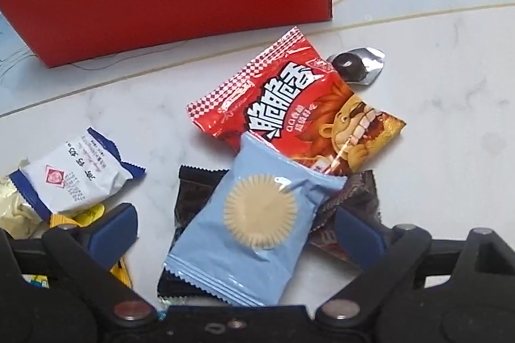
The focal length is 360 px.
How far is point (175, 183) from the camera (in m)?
0.23
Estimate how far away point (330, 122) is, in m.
0.20
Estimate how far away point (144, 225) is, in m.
0.22
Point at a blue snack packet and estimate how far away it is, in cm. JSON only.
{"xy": [239, 251], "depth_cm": 16.2}
